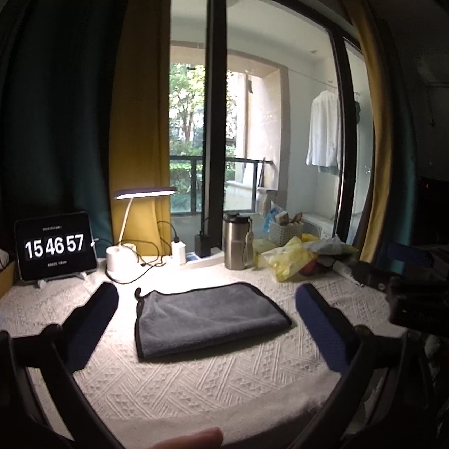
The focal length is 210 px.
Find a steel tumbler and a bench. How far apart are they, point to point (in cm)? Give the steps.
Steel tumbler: at (237, 242), depth ≈ 60.4 cm
Bench: at (193, 382), depth ≈ 25.9 cm
Gap across the image ≈ 22.1 cm
Depth gap = 60.4 - 25.9 = 34.5 cm
Distance = √(gap across the image² + depth gap²) = √(22.1² + 34.5²) = 41.0 cm
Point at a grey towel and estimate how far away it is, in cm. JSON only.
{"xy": [210, 318], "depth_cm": 40.1}
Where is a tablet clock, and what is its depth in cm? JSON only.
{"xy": [56, 246], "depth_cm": 50.1}
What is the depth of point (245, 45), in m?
1.800
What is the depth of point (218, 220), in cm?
82.5
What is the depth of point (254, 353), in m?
0.319
